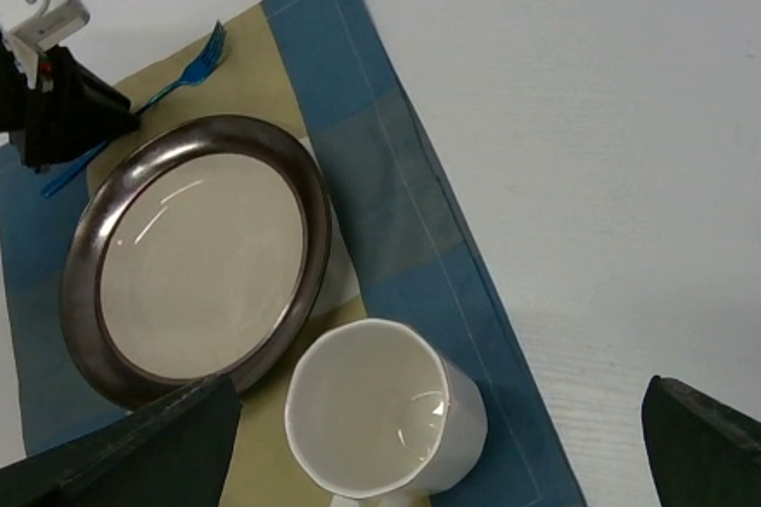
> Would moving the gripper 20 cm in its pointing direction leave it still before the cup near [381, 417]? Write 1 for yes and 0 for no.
0
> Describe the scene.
A place setting is laid out on a white surface, with a dark-rimmed plate, a white mug and a shiny blue fork on a blue, tan and white cloth. A black gripper is at the fork in the upper left, and two dark gripper fingers show at the lower edges of the view.
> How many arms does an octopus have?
An octopus has eight arms.
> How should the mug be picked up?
Gently, by the handle or rim, keeping it upright.
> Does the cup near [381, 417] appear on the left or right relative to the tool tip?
left
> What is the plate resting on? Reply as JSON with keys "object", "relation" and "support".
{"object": "plate", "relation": "on", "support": "checked cloth"}
